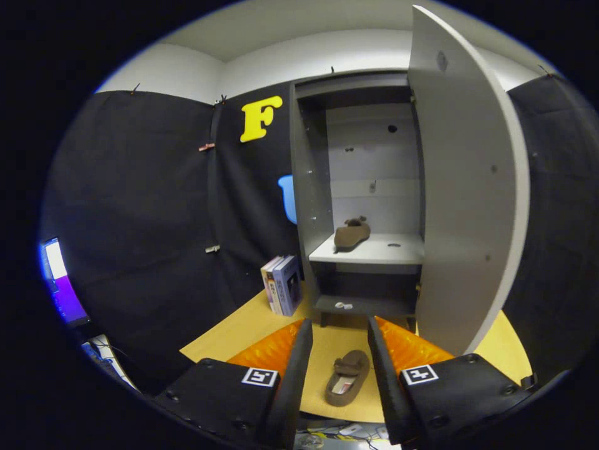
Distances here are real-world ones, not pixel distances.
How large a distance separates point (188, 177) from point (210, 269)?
0.571 metres

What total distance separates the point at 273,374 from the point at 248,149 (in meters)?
1.116

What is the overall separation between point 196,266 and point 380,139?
3.574ft

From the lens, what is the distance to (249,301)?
883 millimetres

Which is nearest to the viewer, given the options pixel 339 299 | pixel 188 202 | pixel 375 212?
pixel 339 299

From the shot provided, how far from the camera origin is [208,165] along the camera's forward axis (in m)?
1.054

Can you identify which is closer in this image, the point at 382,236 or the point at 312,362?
the point at 312,362

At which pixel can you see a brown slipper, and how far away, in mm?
(347,377), 359 mm

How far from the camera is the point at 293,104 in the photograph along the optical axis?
19.79 inches

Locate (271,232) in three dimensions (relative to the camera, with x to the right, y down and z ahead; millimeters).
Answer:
(-146, 40, 1035)

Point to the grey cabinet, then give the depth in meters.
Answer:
(311, 187), 0.614 meters

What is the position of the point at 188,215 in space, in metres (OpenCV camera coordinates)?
(-0.585, -0.062, 0.961)

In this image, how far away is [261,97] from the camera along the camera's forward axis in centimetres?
92.9

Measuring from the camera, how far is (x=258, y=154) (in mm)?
999

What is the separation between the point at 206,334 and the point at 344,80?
1115 millimetres

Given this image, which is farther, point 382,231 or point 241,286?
point 241,286

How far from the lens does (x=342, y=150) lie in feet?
2.448

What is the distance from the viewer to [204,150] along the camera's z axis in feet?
3.376

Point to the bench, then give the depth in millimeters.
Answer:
(248, 329), 678 millimeters

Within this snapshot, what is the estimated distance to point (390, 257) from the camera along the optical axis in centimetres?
50.9
